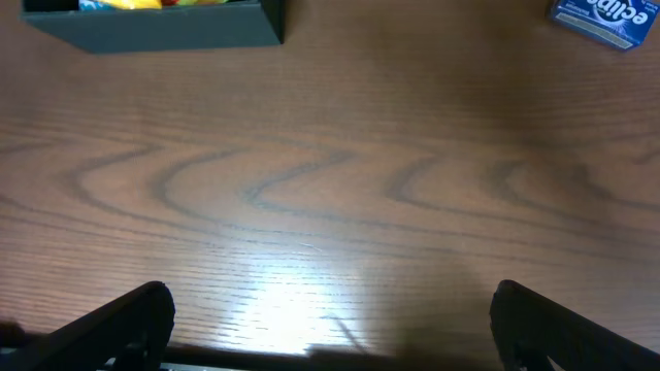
Using the camera on the wrist, should the hand be nudged up or down to point right at the blue packet at (615, 21)? Answer: Move up in the image.
side-to-side offset of the blue packet at (615, 21) from fingertips Answer: Estimate: 9.6 inches right.
From the tips of the fingers, how far forward along the approach axis is the blue packet at (615, 21)? Answer: 9.7 inches along the approach axis.
